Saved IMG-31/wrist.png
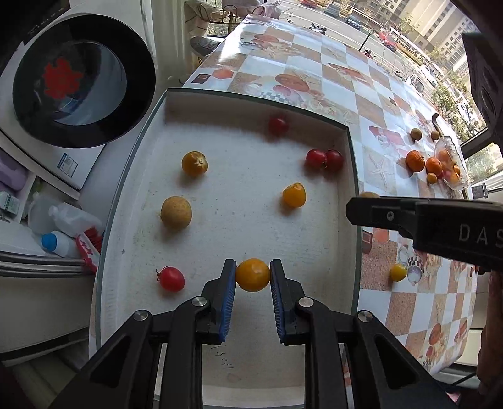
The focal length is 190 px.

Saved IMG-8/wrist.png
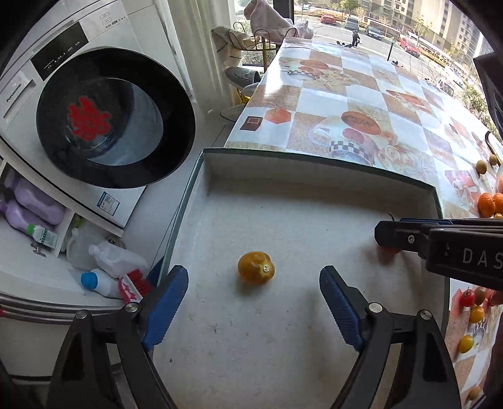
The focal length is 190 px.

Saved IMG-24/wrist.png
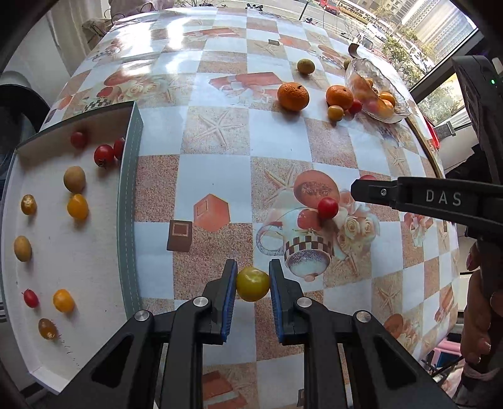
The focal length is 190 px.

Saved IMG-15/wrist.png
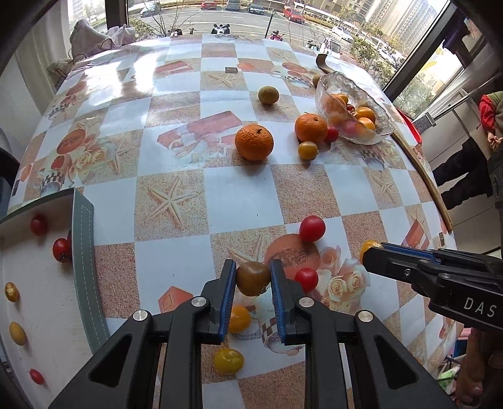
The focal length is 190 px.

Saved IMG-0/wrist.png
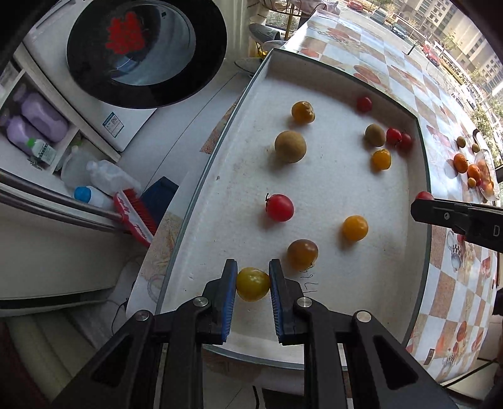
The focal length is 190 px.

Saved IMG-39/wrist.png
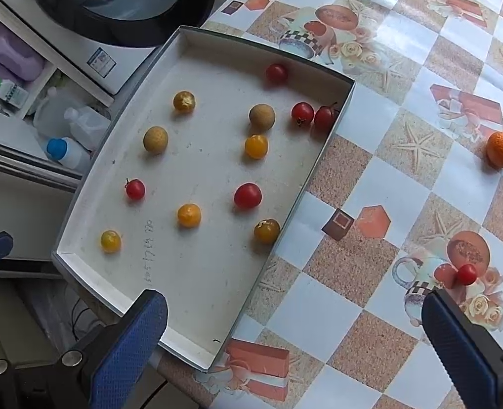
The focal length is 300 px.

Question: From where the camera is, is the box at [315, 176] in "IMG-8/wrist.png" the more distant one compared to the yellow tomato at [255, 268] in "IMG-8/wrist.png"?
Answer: Yes

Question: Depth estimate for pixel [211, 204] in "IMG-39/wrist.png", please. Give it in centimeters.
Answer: About 28.5 centimetres

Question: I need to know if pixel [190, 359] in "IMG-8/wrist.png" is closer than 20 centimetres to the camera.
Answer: Yes

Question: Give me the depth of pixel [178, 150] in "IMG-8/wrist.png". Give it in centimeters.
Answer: About 48.1 centimetres

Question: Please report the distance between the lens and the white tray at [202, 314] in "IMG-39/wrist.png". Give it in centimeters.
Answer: About 27.0 centimetres

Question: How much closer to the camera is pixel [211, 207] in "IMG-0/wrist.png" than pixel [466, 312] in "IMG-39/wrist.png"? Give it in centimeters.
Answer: 7.1 centimetres

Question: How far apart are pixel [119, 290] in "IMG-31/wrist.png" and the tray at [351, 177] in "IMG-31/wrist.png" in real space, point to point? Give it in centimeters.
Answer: About 24.9 centimetres

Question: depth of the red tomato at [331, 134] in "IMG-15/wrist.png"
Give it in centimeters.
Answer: About 20.9 centimetres

